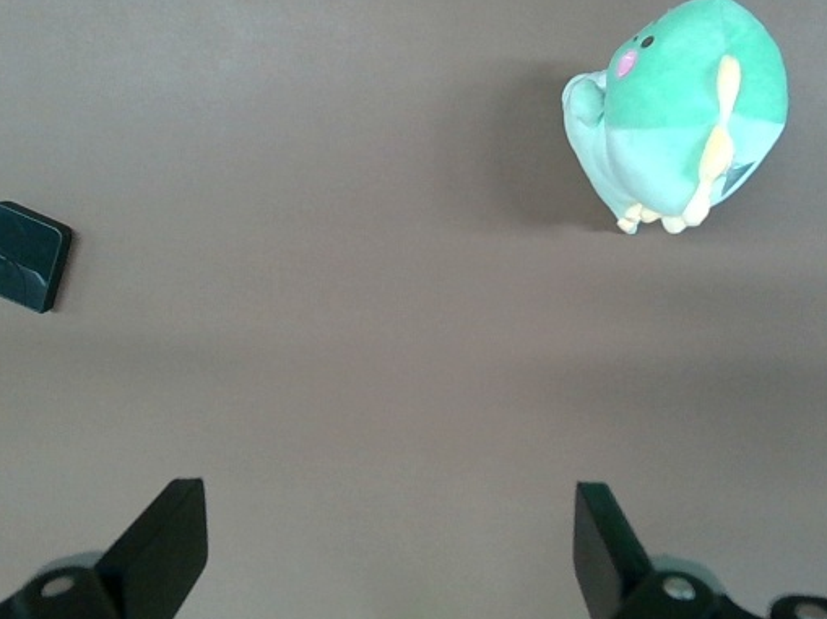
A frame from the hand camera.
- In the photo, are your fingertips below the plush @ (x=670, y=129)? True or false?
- True.
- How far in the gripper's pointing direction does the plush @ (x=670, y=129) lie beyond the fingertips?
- Estimated 20.6 cm.
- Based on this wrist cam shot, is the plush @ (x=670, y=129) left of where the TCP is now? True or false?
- false
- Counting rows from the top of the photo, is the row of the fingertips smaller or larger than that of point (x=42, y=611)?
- The row number is smaller for the fingertips.
